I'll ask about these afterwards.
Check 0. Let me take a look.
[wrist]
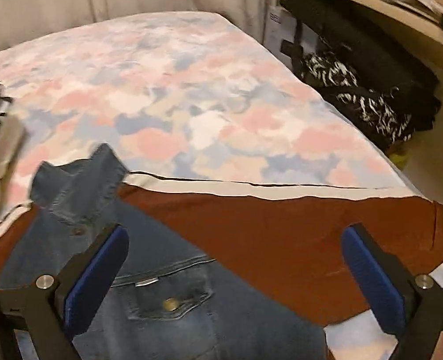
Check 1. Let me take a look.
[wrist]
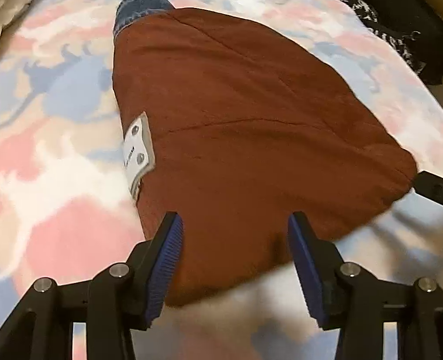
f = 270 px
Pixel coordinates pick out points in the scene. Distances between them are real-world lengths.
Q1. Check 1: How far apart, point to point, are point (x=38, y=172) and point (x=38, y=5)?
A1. 0.432 metres

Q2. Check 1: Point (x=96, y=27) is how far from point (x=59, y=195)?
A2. 0.307 metres

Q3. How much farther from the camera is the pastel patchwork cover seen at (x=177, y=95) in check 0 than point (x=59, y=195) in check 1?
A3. 0.475 metres

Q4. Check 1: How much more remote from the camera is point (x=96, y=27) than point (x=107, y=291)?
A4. 0.295 metres

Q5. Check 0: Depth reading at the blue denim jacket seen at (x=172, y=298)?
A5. 0.339 metres

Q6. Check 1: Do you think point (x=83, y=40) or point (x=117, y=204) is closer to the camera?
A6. point (x=117, y=204)

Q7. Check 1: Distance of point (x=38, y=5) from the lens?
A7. 0.381 metres

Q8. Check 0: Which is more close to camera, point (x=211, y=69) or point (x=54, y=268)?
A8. point (x=54, y=268)

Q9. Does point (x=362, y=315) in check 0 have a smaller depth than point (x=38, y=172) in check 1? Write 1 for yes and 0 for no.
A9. 0

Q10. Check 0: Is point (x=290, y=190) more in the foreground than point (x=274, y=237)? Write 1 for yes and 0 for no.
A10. 0

